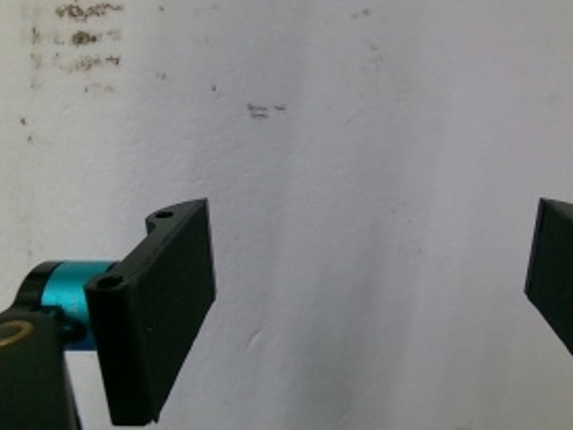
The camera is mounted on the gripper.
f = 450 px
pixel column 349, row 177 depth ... 0.19 m
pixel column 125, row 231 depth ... 0.21 m
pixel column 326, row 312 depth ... 0.20 m
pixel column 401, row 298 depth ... 0.19 m
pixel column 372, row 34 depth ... 0.19 m
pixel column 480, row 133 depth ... 0.18 m
